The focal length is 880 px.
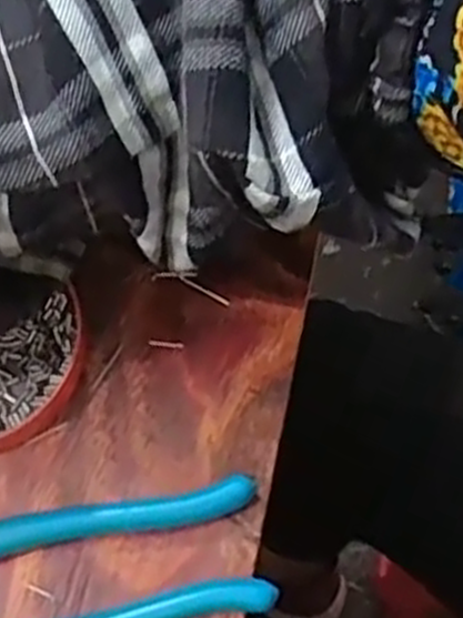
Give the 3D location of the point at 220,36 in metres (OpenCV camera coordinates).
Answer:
(-0.003, -0.065, 0.202)

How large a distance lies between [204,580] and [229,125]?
15.6 centimetres

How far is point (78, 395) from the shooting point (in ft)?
1.03

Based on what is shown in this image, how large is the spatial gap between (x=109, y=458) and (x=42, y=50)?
0.487ft

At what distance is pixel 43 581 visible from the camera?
291 mm

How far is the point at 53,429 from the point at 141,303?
0.178 feet

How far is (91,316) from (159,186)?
92 millimetres

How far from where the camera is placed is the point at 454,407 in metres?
0.49

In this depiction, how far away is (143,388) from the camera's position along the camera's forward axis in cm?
31.3

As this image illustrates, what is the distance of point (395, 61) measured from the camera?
8.51 inches

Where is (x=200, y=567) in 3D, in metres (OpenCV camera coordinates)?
(-0.011, 0.083, 0.293)

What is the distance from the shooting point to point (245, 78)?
20.5 cm

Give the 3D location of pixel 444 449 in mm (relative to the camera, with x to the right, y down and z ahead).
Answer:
(119, 77, 509)

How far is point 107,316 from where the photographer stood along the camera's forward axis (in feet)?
1.05

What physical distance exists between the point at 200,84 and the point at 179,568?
0.16 m

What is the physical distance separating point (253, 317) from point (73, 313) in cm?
6.6

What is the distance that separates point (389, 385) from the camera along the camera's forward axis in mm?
509

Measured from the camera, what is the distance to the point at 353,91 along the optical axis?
0.737 ft
